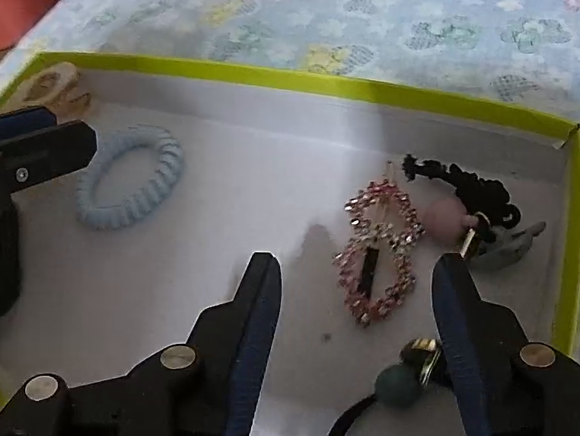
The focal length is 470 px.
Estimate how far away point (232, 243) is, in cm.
16.3
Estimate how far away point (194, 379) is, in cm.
7.1
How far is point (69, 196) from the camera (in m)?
0.189
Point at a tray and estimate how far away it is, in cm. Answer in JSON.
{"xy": [278, 149], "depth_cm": 18.8}
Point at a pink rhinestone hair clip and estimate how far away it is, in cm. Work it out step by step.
Location: (358, 258)
Edges: (344, 247), (410, 258)
Size in the image = sqrt((410 - 344)**2 + (258 - 247)**2) = 67 px
True size ~ 2.3 cm
Depth = focal length * true size / size in the image = 470 * 2.3 / 67 = 16.1 cm
